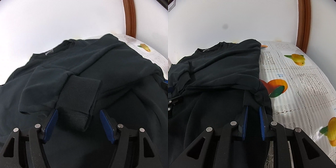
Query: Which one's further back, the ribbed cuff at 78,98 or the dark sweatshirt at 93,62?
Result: Farther: the dark sweatshirt
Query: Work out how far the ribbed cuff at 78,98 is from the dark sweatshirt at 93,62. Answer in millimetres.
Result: Roughly 98 mm.
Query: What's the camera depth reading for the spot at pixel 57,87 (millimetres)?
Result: Estimated at 126 mm.
